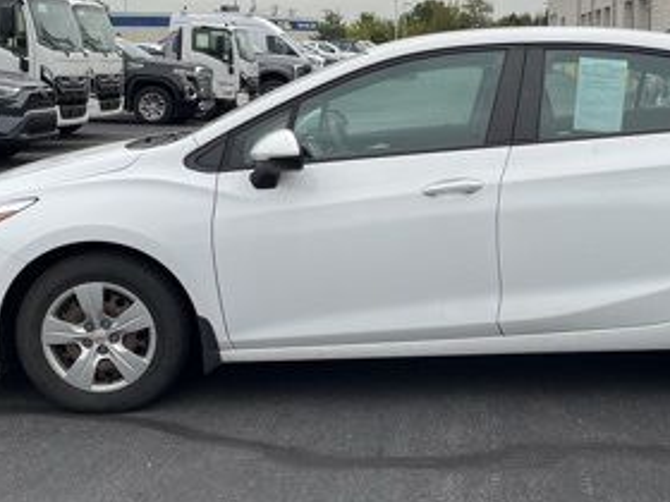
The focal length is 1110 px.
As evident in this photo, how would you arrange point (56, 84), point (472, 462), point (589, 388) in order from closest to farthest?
point (472, 462), point (589, 388), point (56, 84)

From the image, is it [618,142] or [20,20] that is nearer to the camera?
[618,142]

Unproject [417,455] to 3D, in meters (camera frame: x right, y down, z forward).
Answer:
(0.31, 0.76, 4.20)

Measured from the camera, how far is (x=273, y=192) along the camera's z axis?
457 cm

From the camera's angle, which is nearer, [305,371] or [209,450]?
[209,450]

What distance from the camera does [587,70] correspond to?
4562mm

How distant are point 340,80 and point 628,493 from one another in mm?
2035

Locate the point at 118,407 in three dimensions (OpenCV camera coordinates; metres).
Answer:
(-0.87, 0.64, 4.78)

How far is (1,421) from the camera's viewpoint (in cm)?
481

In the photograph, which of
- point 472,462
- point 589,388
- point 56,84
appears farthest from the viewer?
point 56,84

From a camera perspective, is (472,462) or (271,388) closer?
(472,462)

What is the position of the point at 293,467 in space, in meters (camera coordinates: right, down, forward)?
(-0.14, 0.79, 4.15)

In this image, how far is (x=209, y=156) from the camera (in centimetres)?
468

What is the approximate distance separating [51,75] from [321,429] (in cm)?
1337

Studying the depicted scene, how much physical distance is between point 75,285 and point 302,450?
1.19 m

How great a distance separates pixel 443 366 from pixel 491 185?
116cm

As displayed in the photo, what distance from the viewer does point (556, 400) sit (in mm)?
4724

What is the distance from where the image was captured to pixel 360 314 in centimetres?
459

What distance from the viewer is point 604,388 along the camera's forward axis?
15.9ft

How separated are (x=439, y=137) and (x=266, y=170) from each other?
28.1 inches

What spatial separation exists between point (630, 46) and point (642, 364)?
155 centimetres

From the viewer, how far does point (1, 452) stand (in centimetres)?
446

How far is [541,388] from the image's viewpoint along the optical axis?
4885 millimetres
